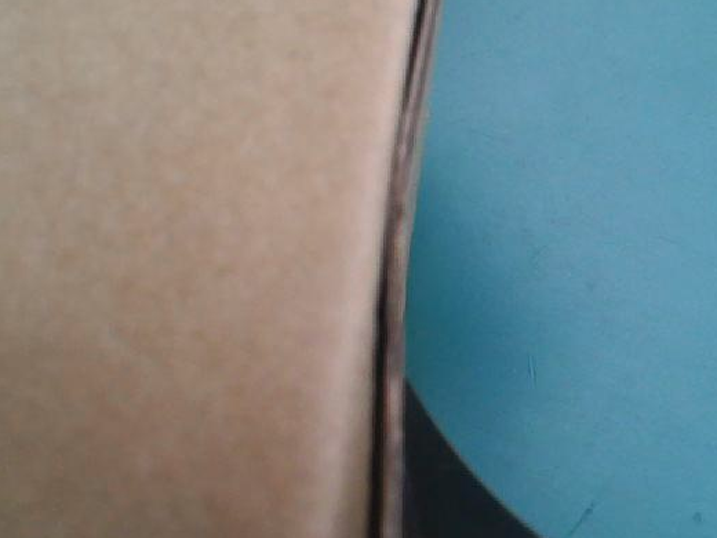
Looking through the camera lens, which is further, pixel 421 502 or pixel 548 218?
pixel 548 218

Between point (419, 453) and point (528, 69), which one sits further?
point (528, 69)

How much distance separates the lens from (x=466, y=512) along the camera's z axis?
3.12 inches

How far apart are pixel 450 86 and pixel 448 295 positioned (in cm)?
8.0

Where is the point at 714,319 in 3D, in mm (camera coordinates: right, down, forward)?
(126, 18, 247)

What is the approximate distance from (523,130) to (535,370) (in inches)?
3.51

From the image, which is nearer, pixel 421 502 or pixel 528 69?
pixel 421 502

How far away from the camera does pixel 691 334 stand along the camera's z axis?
248 millimetres

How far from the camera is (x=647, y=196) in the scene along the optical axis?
0.815ft

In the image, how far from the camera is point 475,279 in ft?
0.845

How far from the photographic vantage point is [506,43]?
0.254 m

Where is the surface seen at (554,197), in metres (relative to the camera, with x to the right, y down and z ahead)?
(0.073, -0.026, 0.253)

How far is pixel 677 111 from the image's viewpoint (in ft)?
0.809

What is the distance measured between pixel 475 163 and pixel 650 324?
86 millimetres

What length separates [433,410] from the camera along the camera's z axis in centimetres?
26.1

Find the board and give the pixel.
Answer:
[144, 279]

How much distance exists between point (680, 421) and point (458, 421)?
78mm

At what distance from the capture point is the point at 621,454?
25.2 cm
